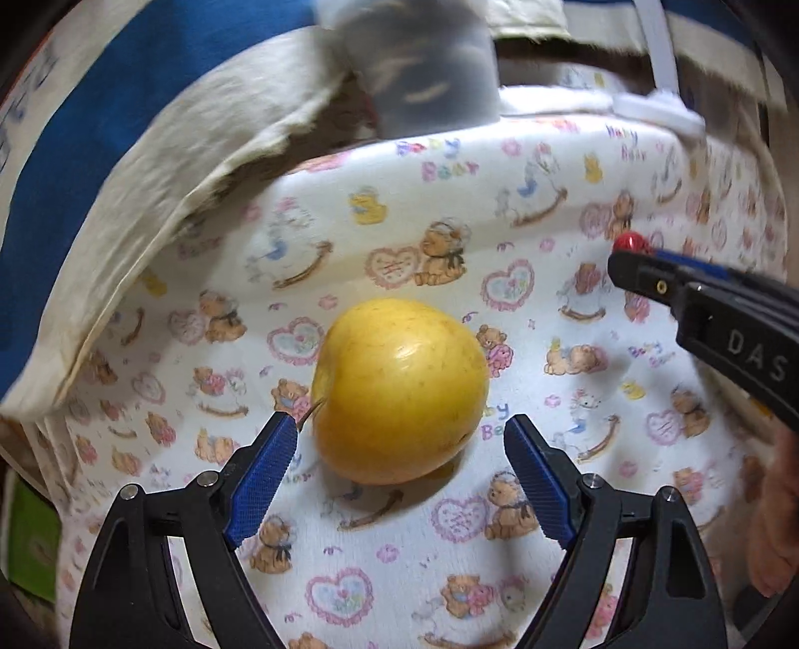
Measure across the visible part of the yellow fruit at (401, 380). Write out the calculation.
Physical size ≈ 8.1 cm
Edges: (377, 483), (420, 302)
Apparent size = sqrt((420 - 377)^2 + (483 - 302)^2) = 186 px
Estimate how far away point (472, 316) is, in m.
0.184
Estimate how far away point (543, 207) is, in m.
0.147
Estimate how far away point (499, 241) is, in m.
0.158
